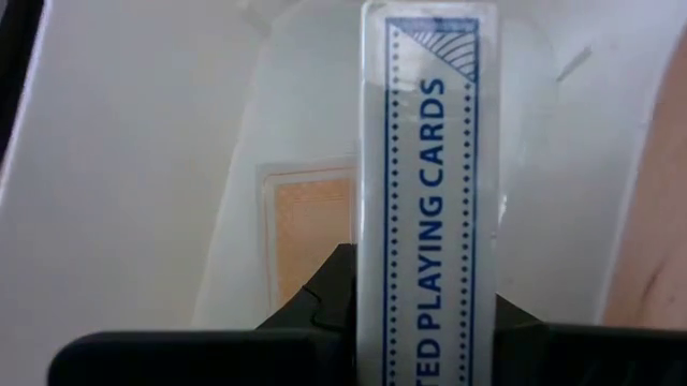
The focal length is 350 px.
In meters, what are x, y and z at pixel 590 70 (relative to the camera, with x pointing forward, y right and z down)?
(0.119, 0.085, -0.044)

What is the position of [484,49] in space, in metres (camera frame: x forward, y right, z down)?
(0.053, 0.021, -0.023)

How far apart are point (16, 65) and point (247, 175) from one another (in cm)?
15.3

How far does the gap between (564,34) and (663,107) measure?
43 mm

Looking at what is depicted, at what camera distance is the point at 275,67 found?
14.9cm

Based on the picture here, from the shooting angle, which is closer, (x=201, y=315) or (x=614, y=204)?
(x=614, y=204)

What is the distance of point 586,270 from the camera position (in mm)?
120

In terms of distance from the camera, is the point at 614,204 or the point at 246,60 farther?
the point at 246,60

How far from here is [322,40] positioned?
5.69 inches

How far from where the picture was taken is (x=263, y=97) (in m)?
0.15

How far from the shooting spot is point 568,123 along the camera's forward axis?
11.9 cm

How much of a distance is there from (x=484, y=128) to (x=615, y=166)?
9.8cm

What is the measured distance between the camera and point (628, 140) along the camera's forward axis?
4.68 inches

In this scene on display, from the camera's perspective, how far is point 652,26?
0.396 ft

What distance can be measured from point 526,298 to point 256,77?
13.8 centimetres

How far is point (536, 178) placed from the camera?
120 mm

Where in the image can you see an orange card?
(306, 232)

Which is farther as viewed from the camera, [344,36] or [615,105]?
[344,36]
